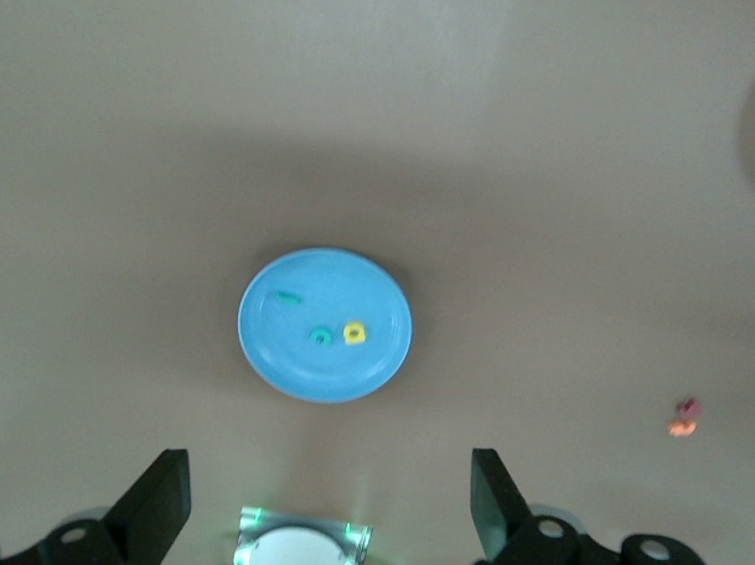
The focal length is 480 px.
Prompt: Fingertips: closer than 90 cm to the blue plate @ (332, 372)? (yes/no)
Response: Yes.

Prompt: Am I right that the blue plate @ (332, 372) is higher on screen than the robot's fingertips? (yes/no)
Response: Yes.

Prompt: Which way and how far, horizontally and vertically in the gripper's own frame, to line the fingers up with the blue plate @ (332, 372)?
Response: Left by 2.6 cm and down by 9.1 cm.

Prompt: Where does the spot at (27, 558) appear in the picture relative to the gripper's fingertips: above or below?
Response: Below.

